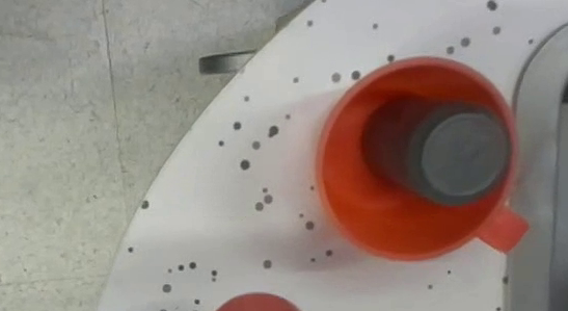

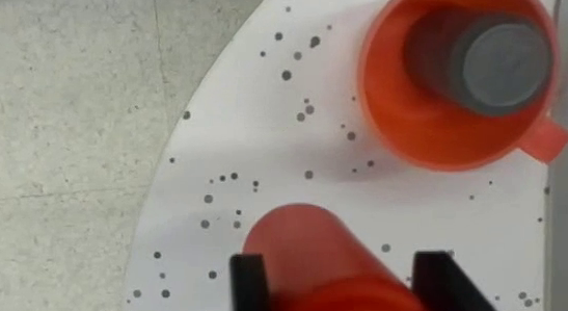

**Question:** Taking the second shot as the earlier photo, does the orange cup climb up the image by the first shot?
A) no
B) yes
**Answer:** A) no

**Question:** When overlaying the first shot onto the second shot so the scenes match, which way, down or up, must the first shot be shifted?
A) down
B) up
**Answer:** B) up

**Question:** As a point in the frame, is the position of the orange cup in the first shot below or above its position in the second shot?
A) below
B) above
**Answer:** A) below

